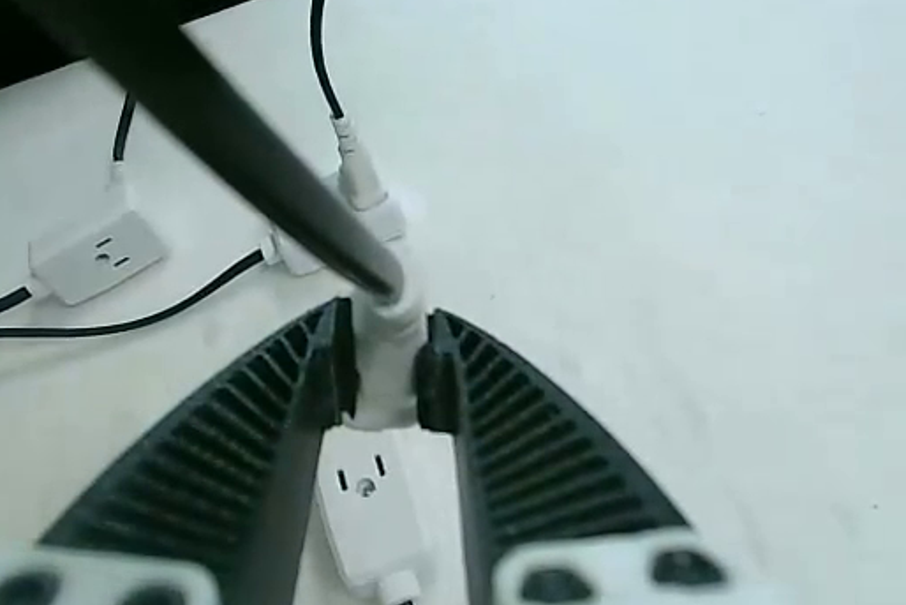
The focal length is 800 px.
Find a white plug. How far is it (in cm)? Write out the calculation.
Location: (378, 538)
Edges: (327, 529), (414, 503)
Size in the image = sqrt((414 - 327)**2 + (529 - 503)**2) = 91 px
Real size ~ 2.7 cm
Depth = focal length * real size / size in the image = 800 * 2.7 / 91 = 23.7 cm
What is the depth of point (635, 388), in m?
0.255
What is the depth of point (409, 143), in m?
0.338
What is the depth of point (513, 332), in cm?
27.7
